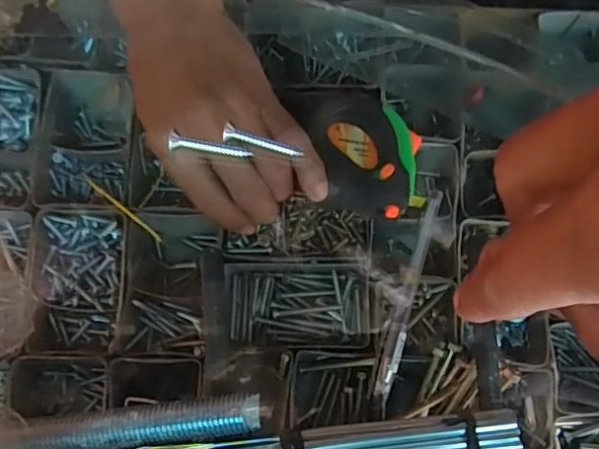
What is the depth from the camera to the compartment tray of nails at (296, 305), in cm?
37.2
